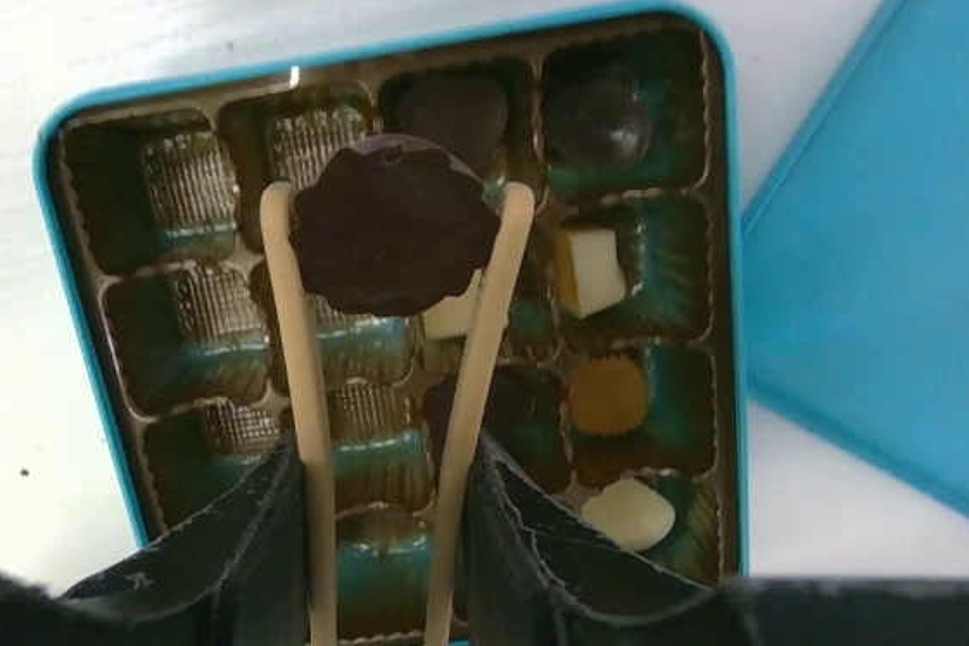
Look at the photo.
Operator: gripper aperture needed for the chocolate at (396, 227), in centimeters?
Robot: Probably around 2.8 cm.
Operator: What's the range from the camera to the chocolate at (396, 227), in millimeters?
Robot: Maybe 104 mm.
